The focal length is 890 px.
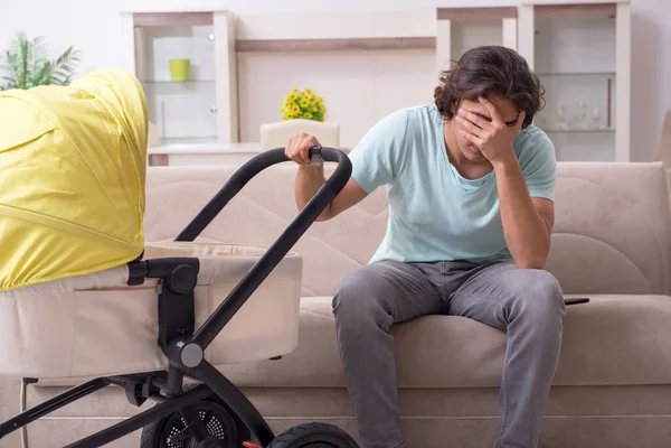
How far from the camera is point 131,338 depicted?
1308mm

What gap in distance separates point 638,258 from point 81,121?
1.56 m

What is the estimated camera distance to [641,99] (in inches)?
238

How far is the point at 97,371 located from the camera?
50.0 inches

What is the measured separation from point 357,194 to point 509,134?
35 centimetres

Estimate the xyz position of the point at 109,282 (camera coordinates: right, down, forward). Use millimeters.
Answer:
(-324, 84, 1267)

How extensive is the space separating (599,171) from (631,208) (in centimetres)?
13

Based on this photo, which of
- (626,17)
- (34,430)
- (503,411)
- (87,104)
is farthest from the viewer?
(626,17)

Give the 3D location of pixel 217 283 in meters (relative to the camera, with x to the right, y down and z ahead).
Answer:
(-0.18, 0.09, 1.38)

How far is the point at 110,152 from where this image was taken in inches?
50.5

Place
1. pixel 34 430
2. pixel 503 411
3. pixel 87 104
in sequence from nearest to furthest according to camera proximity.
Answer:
1. pixel 87 104
2. pixel 503 411
3. pixel 34 430

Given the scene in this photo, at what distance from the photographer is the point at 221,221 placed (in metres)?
2.33

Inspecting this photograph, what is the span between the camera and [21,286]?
122cm

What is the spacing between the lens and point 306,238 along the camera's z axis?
2322 millimetres

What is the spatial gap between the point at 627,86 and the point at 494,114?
4428mm

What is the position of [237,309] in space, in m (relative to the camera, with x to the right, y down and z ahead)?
(-0.15, 0.13, 1.35)

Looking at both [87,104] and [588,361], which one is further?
[588,361]

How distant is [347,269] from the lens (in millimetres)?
2309

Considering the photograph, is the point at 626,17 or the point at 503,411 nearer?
the point at 503,411

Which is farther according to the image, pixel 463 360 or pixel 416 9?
pixel 416 9

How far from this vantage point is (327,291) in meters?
2.32

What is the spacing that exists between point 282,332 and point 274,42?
15.7 ft

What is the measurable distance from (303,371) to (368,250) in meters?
0.57
